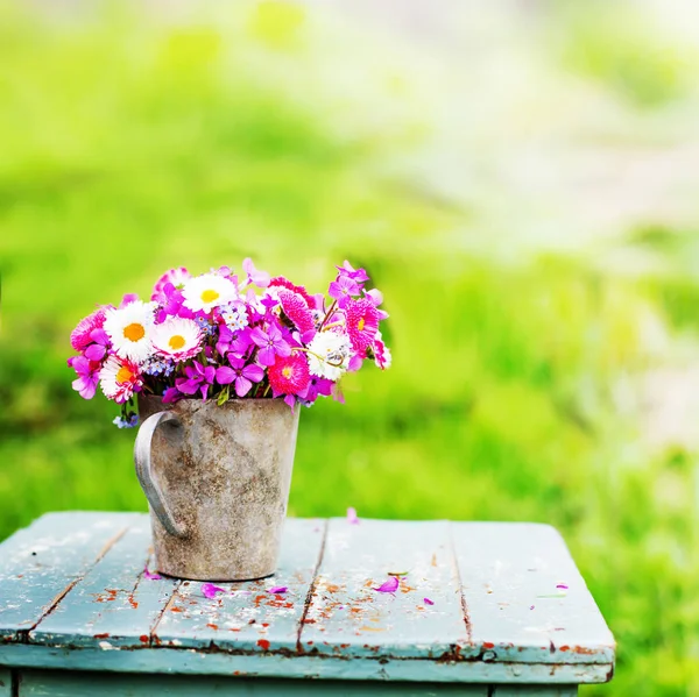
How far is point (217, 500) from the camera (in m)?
1.551
